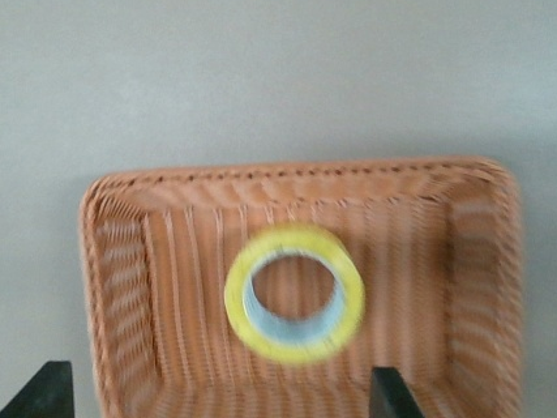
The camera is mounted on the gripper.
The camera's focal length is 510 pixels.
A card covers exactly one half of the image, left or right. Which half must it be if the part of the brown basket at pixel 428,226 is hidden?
right
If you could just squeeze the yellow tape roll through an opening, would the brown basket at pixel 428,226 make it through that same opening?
no
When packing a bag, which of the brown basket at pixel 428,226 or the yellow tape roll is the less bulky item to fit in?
the yellow tape roll
